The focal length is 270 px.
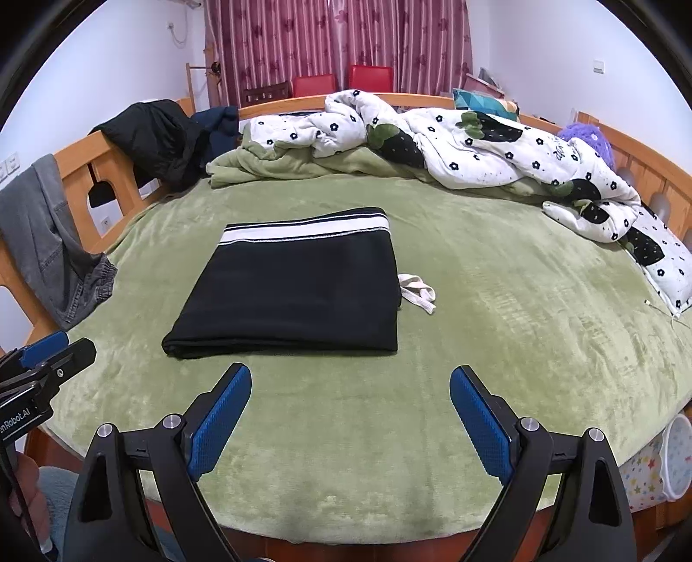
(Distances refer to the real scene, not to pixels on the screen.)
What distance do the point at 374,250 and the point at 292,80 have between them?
2.268 m

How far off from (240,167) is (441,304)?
80.6cm

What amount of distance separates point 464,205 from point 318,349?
54.2 centimetres

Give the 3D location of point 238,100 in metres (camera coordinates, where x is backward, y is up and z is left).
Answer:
(-1.772, 1.758, 1.022)

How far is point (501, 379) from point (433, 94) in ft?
8.386

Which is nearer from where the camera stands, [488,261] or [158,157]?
[488,261]

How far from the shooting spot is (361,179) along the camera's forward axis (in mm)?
747

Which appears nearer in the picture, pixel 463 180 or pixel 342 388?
pixel 342 388

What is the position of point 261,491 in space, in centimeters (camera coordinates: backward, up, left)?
(-20.3, -19.7, 9.0)

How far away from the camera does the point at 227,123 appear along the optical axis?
2.853 ft

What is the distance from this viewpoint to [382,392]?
28.7cm

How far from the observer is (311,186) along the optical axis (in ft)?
2.385

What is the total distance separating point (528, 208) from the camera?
0.636 m

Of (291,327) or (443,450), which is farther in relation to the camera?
(291,327)

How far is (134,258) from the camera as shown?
534mm

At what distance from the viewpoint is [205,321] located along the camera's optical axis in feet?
1.073

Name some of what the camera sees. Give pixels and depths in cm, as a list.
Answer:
- white-striped waistband [303, 229]: 44.6 cm
- flowered quilt [475, 147]: 63.7 cm

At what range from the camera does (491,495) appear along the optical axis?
0.607 feet
